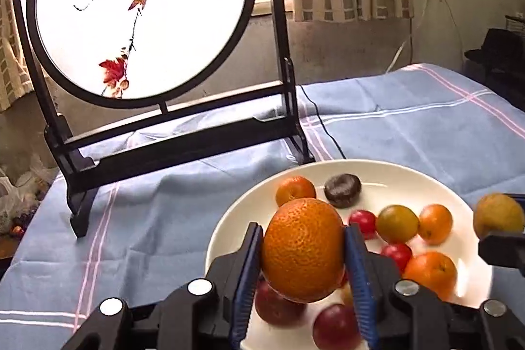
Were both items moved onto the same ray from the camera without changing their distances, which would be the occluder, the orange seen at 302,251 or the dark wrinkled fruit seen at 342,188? the orange
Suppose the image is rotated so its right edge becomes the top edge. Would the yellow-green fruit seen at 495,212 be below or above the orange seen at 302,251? above
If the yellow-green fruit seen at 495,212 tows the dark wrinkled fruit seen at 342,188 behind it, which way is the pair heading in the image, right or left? right
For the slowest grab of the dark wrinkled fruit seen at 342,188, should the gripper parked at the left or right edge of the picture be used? left
